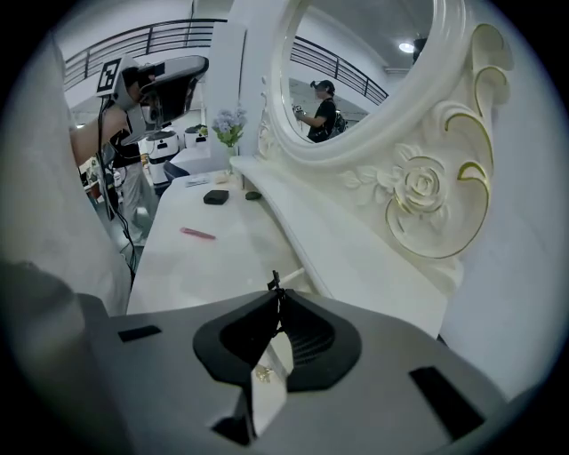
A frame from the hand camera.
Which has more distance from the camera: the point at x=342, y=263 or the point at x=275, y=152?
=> the point at x=275, y=152
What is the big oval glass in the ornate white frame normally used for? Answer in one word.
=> Reflection
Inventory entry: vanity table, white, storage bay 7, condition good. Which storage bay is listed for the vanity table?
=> Bay 7
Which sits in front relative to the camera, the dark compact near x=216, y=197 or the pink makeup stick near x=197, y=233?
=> the pink makeup stick
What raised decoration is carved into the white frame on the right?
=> A rose with leaves and scrolls
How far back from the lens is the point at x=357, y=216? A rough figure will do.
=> approx. 9 inches
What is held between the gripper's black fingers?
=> A whitish object with a gold-coloured mark
